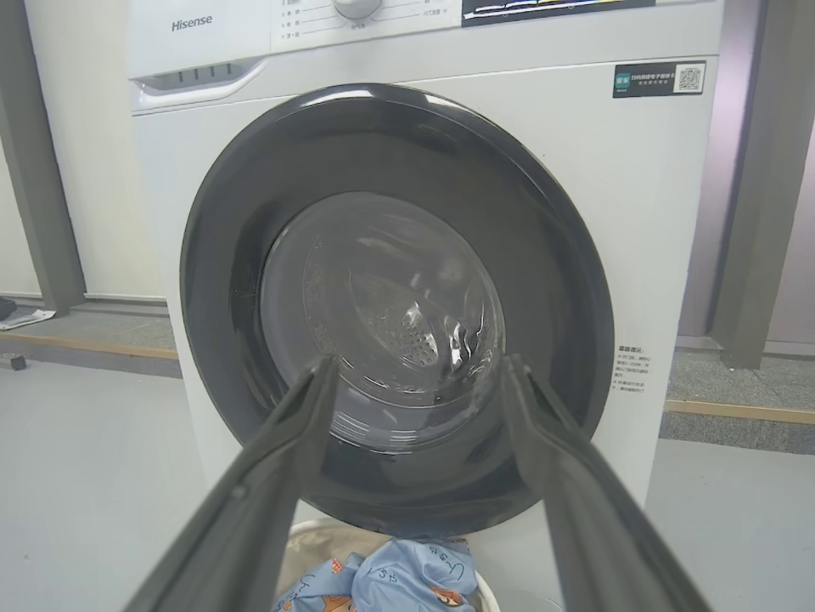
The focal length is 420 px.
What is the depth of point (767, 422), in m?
0.969
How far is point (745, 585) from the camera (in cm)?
64.6
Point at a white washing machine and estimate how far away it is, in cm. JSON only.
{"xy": [422, 158], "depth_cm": 37.2}
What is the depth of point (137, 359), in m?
1.394
